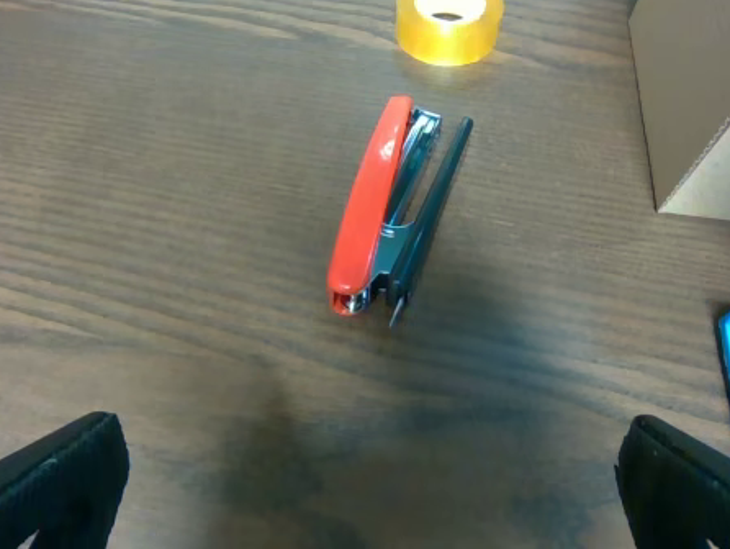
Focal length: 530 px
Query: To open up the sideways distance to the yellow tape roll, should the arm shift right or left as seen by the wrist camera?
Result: Left.
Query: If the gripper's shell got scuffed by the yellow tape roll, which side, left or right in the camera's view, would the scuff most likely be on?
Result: Right.
